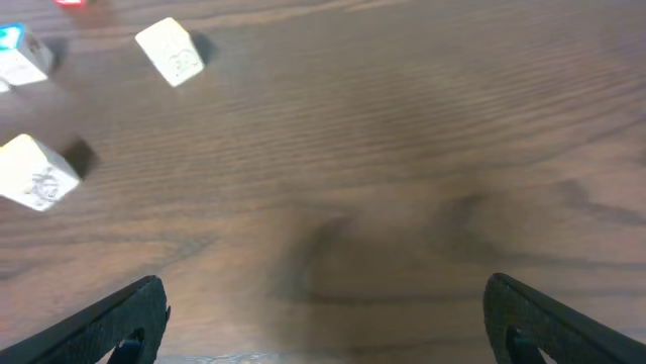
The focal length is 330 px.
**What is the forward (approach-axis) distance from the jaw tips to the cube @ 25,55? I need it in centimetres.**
roughly 19.1 cm

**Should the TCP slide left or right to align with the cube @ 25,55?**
left

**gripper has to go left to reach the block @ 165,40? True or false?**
true

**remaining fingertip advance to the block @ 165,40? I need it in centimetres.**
roughly 17.7 cm

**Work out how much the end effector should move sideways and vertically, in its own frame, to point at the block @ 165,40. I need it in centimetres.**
left 11.0 cm, up 6.5 cm

